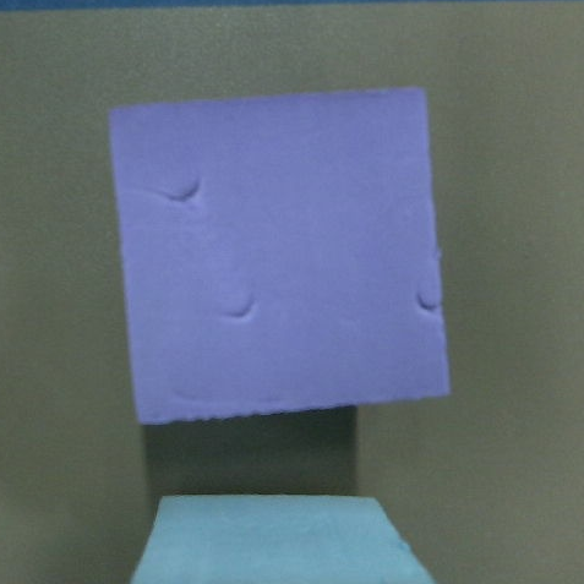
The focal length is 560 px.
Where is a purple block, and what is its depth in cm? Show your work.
Pixel: (276, 254)
Opposite edges: (265, 97), (294, 411)
Apparent size = √((294 − 265)² + (411 − 97)²) = 315 px
Physical size ≈ 6.0 cm
Depth = focal length × physical size ÷ apparent size = 560 × 6.0 ÷ 315 = 10.7 cm
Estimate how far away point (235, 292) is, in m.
0.11
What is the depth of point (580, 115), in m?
0.17
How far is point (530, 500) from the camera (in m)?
0.18
